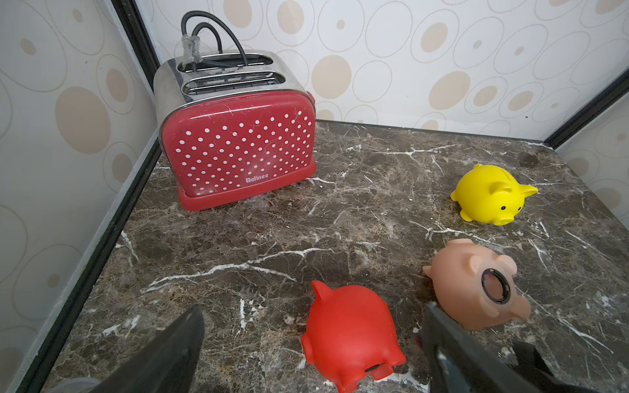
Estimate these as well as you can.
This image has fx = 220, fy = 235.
1. To set a cup down right next to the peach-pink plastic piggy bank, which side of the image should it go on, left or right?
right
2. To bring the red polka-dot toaster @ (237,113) into the middle of the view after focusing on the peach-pink plastic piggy bank, should I tell the operator to pan right or left?
left
3. Is the gripper's horizontal pixel coordinate smaller or larger than the red polka-dot toaster's, when x is measured from the right edge of the camera image?
smaller
